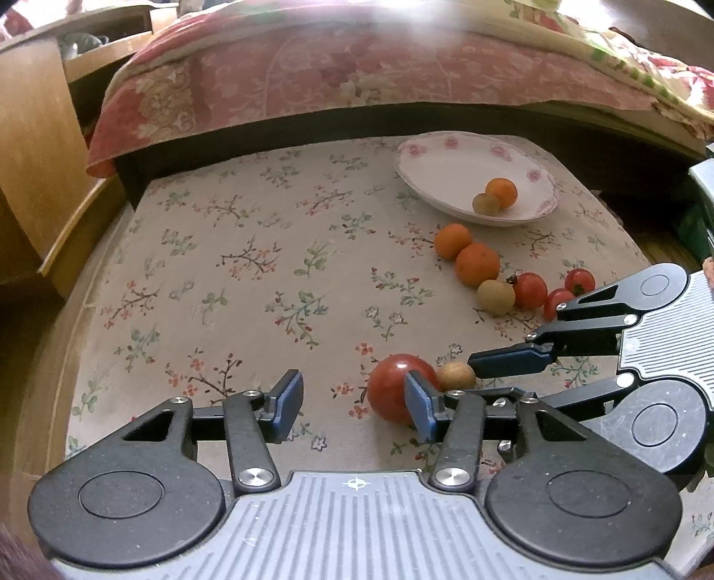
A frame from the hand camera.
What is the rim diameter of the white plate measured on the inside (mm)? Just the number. 173
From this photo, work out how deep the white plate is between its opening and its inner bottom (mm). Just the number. 28
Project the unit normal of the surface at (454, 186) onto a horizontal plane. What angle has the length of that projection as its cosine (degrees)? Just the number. 87
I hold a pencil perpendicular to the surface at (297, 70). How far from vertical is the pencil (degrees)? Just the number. 72
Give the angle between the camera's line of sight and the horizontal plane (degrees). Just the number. 50
